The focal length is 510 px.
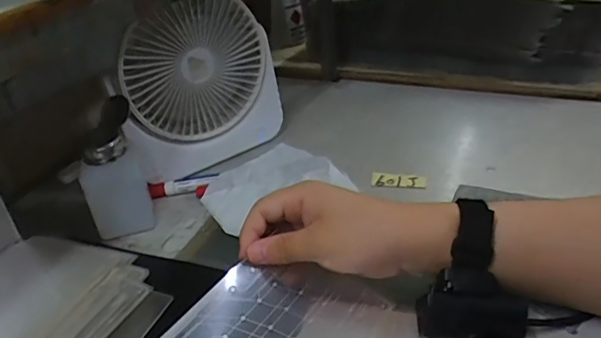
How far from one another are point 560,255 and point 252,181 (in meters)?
0.30

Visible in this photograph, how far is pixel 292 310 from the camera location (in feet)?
1.22

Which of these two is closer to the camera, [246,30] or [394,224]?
[394,224]

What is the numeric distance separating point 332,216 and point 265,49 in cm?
27.8

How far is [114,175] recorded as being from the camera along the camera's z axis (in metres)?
0.48

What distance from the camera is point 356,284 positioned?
0.40 metres

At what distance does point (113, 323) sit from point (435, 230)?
0.25 m

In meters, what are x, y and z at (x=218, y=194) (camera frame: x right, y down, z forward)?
(-0.087, 0.027, 0.534)

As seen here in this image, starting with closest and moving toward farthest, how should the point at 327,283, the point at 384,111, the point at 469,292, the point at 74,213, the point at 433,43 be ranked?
the point at 469,292, the point at 327,283, the point at 74,213, the point at 384,111, the point at 433,43

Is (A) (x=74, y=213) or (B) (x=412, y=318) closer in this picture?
(B) (x=412, y=318)

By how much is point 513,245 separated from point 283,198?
0.17m

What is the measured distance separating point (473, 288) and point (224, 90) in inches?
14.00

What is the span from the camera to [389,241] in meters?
0.37

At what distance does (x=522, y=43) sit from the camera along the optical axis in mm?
699

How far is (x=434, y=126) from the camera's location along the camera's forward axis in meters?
0.64

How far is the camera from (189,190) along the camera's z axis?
55.4 cm

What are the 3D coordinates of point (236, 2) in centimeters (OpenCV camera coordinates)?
(-6.8, -17.7, 53.7)

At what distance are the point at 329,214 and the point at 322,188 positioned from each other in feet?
0.08

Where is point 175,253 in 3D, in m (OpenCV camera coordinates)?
(-0.119, 0.081, 0.482)

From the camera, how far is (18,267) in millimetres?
440

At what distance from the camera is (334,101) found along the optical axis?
71.9cm

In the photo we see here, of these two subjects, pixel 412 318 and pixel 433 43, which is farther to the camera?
pixel 433 43

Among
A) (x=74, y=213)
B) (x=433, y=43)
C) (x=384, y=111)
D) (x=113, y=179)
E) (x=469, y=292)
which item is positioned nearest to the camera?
(x=469, y=292)
